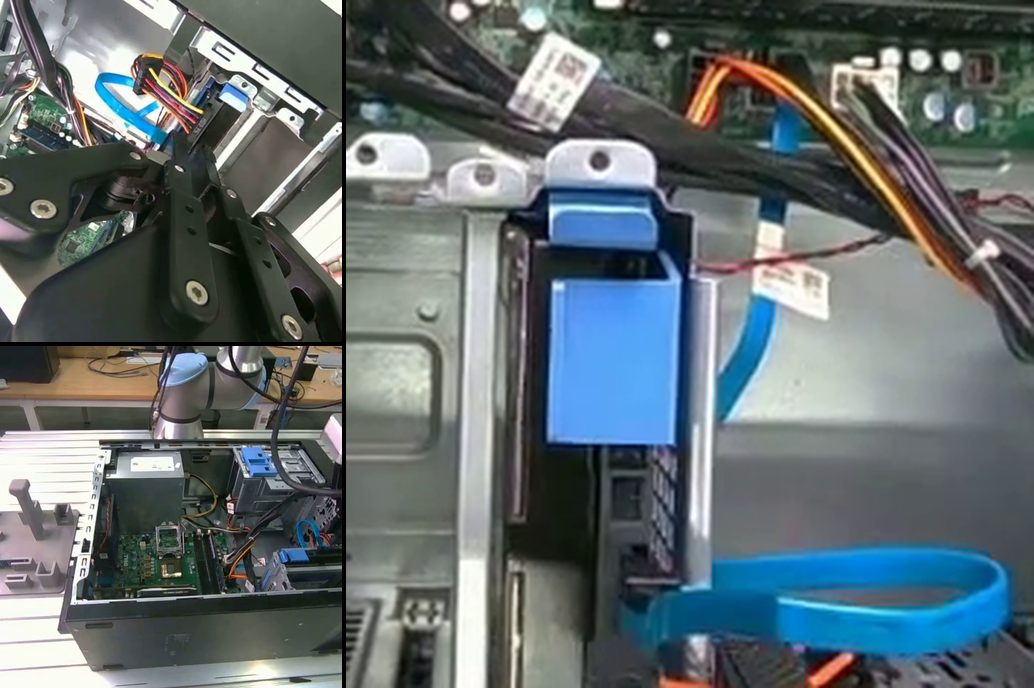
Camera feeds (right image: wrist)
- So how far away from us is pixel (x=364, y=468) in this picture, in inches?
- The depth is 13.1 inches.
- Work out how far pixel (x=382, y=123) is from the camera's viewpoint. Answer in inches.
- I'd estimate 12.1 inches.
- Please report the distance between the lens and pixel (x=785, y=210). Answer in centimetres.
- Pixel (x=785, y=210) sits about 29.0 centimetres away.
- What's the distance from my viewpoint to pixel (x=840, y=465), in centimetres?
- 36.4 centimetres, roughly.
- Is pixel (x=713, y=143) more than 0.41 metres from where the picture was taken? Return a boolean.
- False
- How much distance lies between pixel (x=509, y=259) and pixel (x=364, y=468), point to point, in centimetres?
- That's roughly 16.9 centimetres.
